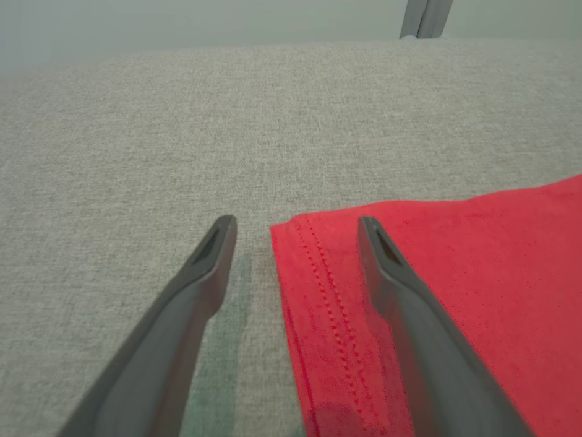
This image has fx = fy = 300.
<question>In this image, which is closer: the surface at (85, 179) or the surface at (203, 312)?</question>
<answer>That's the surface at (203, 312).</answer>
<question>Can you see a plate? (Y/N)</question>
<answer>N</answer>
<question>What's the depth to the red cloth @ (510, 276)?</question>
<answer>11.2 cm from the camera.</answer>
